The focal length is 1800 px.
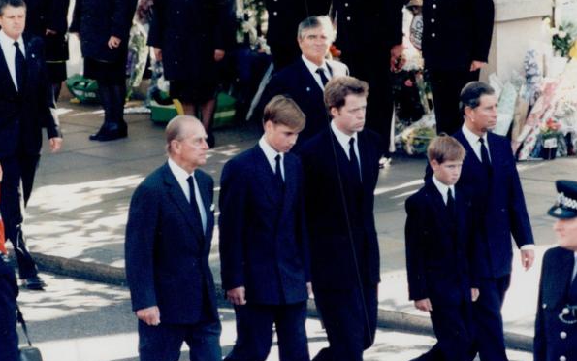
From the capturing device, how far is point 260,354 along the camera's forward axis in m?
8.90

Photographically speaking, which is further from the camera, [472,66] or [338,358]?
[472,66]

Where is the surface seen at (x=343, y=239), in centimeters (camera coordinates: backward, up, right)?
(-908, -30, 28)

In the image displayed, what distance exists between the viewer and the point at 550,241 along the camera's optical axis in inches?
484

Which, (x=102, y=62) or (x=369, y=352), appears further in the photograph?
(x=102, y=62)

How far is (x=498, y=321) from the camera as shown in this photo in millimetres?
9227

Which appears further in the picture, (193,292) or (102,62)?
(102,62)

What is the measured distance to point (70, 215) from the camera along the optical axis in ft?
45.0

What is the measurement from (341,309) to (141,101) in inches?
380

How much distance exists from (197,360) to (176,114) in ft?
27.3

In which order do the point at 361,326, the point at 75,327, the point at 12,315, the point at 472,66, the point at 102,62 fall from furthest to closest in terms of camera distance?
the point at 102,62 → the point at 472,66 → the point at 75,327 → the point at 361,326 → the point at 12,315

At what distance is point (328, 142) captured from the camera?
9.21 m

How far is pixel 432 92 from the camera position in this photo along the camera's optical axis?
1491 cm

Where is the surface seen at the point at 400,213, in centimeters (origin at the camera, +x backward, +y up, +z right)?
(-1336, -25, 83)

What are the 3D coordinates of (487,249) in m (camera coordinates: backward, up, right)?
(-9.27, -0.36, 1.02)

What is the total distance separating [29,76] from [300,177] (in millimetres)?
3485

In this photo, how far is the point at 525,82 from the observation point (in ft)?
50.8

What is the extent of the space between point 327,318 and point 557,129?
21.0 ft

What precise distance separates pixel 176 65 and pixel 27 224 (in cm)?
296

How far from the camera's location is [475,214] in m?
9.32

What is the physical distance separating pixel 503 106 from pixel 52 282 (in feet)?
15.4

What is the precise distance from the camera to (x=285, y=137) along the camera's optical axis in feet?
29.0

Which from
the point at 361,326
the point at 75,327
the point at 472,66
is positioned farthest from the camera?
the point at 472,66
